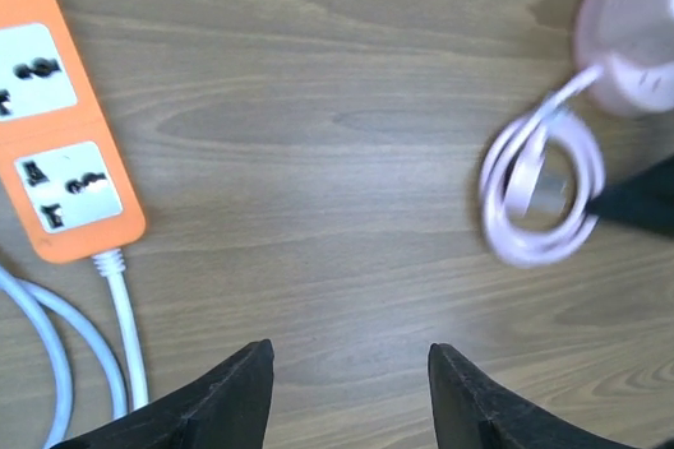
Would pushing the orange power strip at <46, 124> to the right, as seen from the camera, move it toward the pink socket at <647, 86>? Yes.
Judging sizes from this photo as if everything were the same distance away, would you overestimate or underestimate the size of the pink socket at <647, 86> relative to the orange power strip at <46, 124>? Underestimate.
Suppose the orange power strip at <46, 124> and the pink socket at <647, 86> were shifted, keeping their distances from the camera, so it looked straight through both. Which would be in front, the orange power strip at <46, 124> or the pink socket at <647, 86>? The orange power strip.
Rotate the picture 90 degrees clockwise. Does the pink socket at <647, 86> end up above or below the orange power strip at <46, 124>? Below.
